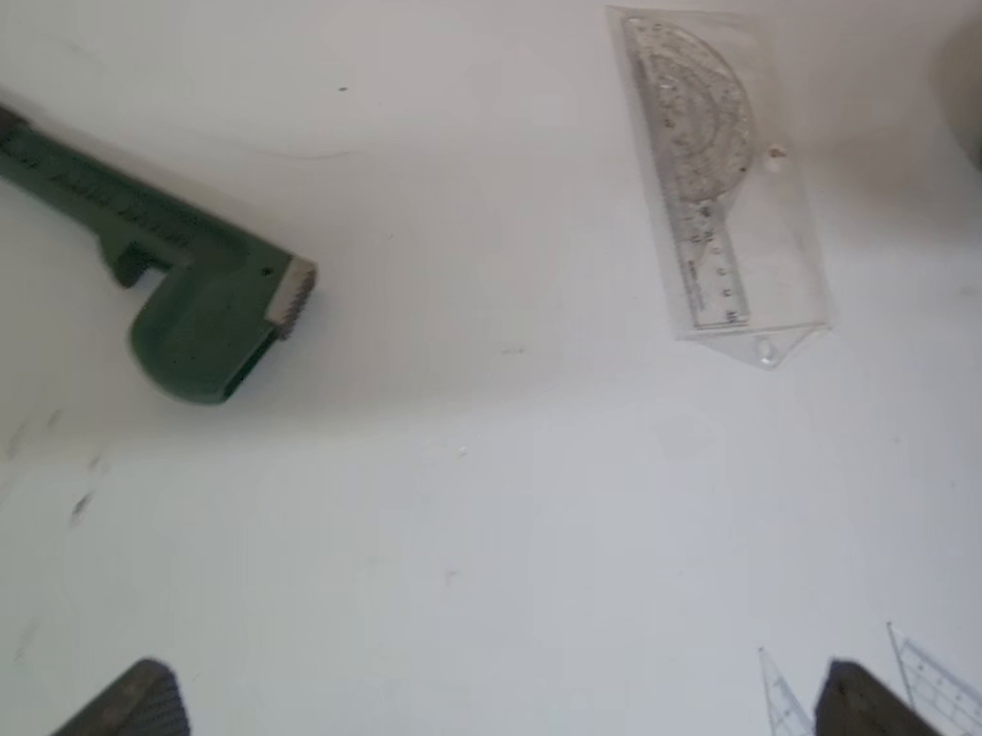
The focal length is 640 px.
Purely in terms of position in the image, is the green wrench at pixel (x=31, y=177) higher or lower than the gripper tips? In the image, the green wrench at pixel (x=31, y=177) appears higher than the gripper tips.
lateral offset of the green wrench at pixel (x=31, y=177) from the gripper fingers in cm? From here, 16.8 centimeters to the left.
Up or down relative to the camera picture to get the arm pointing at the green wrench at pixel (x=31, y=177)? Direction: up.
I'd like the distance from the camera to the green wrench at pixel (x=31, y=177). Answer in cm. That's 23.0 centimeters.
